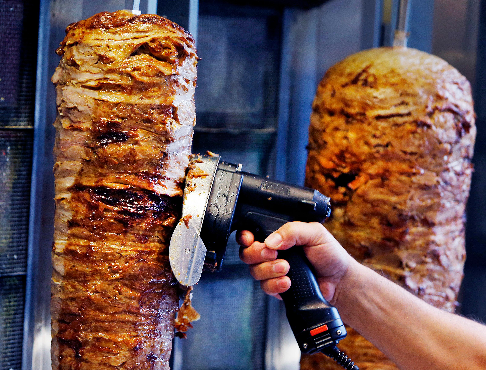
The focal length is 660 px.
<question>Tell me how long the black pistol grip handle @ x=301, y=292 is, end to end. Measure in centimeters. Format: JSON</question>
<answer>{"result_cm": 13.0}</answer>
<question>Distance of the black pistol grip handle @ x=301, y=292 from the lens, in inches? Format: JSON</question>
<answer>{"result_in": 22.6}</answer>
